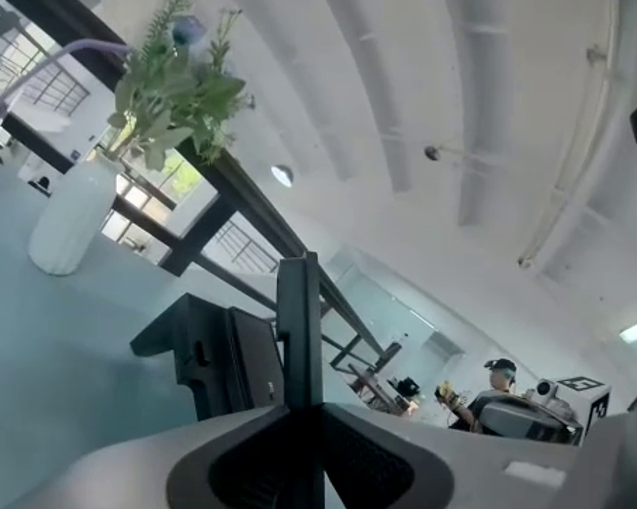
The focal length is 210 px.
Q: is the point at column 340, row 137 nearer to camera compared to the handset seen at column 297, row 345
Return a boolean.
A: false
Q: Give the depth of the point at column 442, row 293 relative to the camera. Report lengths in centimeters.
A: 307.5 cm
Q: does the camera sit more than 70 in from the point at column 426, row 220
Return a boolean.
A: true
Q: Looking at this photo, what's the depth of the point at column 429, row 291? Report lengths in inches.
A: 124.6 in
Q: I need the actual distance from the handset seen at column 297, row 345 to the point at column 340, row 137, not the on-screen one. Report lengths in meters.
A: 4.765 m
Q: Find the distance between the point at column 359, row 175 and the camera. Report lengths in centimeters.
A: 475.1 cm
